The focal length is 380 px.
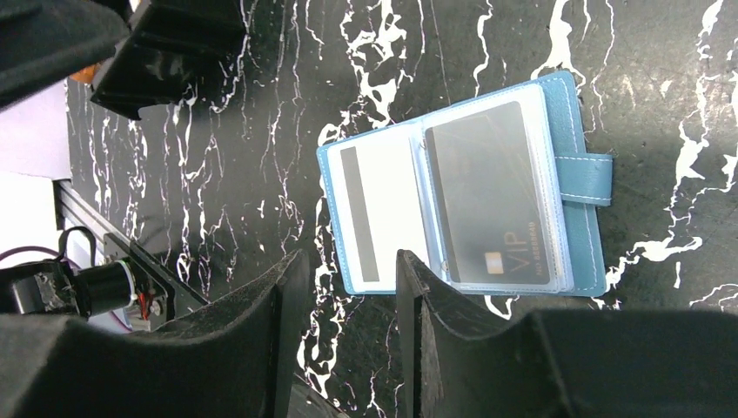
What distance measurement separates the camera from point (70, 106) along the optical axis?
58.1 cm

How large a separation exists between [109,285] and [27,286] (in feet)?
0.26

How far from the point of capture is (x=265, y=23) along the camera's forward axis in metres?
0.29

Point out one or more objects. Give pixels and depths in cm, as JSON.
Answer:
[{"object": "card holder", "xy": [470, 197], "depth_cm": 19.3}]

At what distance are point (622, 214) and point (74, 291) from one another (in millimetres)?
538

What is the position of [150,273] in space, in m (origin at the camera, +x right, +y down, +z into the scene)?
(-0.280, 0.078, 0.480)

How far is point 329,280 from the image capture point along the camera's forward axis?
285 millimetres

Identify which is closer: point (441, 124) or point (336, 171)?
point (441, 124)

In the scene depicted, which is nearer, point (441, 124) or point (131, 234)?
point (441, 124)

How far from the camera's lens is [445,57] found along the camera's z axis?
206 mm

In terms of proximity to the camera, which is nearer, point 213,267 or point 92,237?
point 213,267

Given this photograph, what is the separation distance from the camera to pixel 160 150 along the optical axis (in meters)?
0.42

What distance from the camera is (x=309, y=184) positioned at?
28.4cm

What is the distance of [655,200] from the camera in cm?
15.8

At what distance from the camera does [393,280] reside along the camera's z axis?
232 millimetres

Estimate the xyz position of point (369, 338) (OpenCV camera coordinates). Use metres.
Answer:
(0.000, 0.089, 0.269)

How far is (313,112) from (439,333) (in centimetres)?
23.1

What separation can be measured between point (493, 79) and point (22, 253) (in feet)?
2.76
